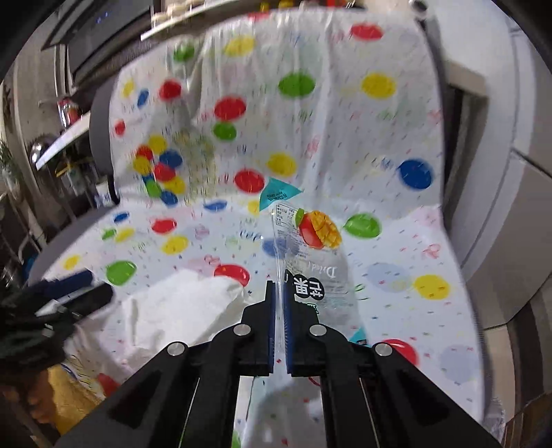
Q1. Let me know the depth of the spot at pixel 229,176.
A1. 34.8 centimeters

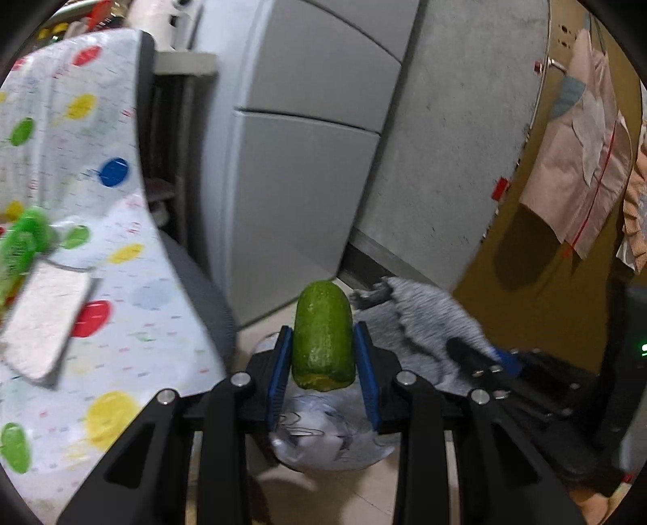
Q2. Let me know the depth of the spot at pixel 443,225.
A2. 76.9 centimeters

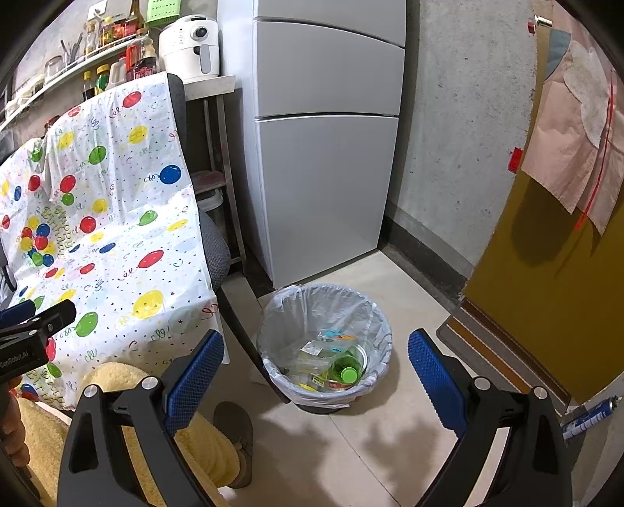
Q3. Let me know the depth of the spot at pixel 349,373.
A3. 45.8 centimeters

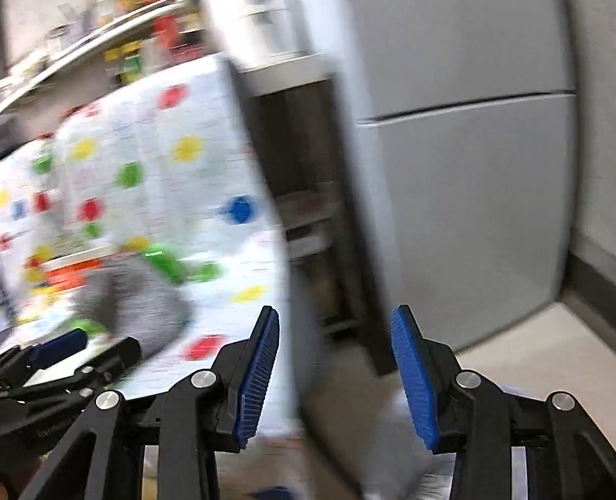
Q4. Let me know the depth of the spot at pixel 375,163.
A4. 51.8 centimeters

